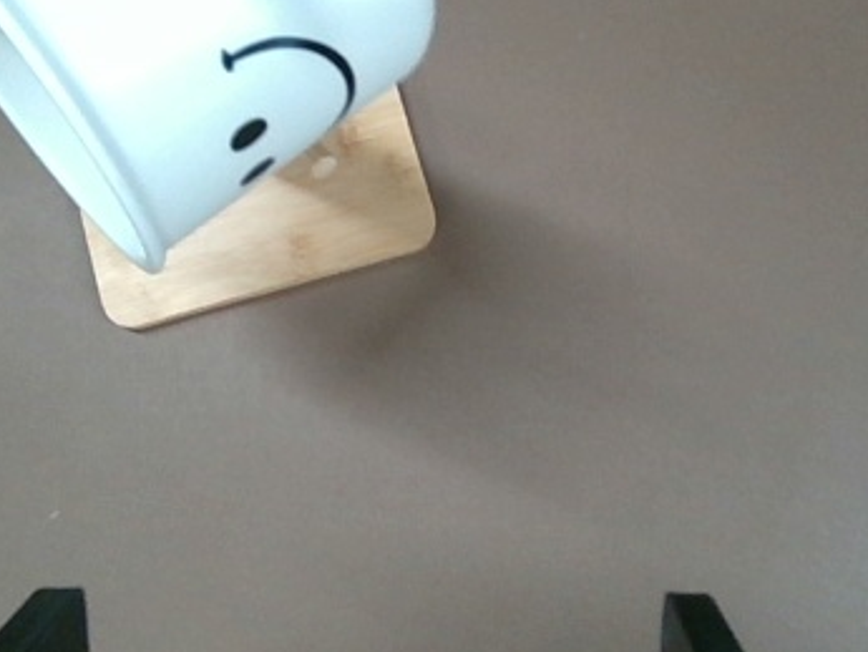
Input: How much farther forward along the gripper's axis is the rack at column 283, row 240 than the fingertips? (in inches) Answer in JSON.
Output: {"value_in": 11.9}
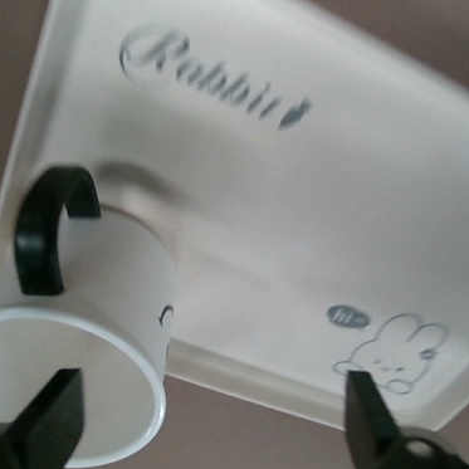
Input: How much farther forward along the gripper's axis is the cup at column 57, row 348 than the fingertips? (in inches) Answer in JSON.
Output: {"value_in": 3.2}
